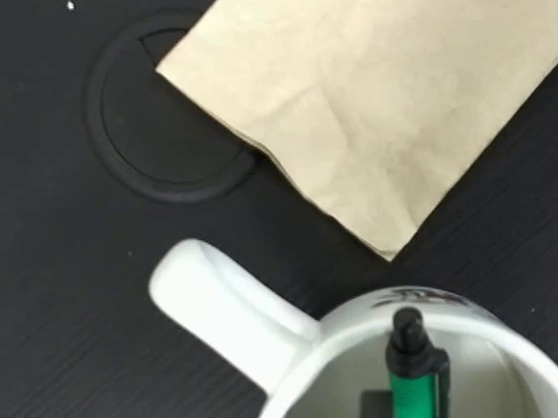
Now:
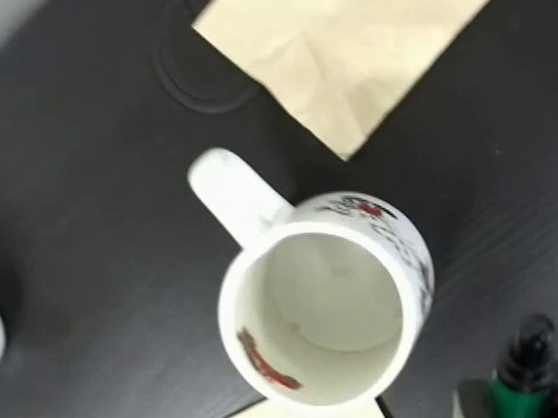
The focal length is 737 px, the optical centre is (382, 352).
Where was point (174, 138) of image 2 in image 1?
[123, 241]
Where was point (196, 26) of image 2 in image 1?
[162, 69]
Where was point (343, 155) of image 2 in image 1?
[386, 253]
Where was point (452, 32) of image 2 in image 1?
[539, 75]
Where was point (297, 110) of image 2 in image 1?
[314, 189]
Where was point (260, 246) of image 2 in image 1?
[304, 392]
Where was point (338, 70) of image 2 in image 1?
[373, 134]
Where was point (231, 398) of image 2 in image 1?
out of view
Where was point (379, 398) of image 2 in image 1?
out of view
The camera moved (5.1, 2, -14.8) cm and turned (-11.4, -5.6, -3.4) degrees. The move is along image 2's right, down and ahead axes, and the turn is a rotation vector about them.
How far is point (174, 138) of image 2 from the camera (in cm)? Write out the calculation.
Same point in image 1: (123, 241)
Lens distortion: small
Without the rotation = (123, 241) rotated by (11.4, 5.6, 3.4) degrees = (202, 76)
Shift in y = 76 - 138 = -62 px
Pixels from centre = 76 - 352 = -276 px
Depth = (focal length × move down - pixels from centre × move ahead) / shift = (737 × 2 - (-276) × (-14.8)) / (-62) = (1474 - 4084.8) / (-62) = -2610.8 / (-62) = 42.1 cm
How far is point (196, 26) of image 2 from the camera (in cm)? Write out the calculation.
Same point in image 1: (162, 69)
Lens distortion: small
Without the rotation = (162, 69) rotated by (11.4, 5.6, 3.4) degrees = (243, -118)
Shift in y = -118 - 26 = -144 px
Pixels from centre = -118 - 352 = -470 px
Depth = (focal length × move down - pixels from centre × move ahead) / shift = (737 × 2 - (-470) × (-14.8)) / (-144) = (1474 - 6956) / (-144) = -5482 / (-144) = 38.1 cm
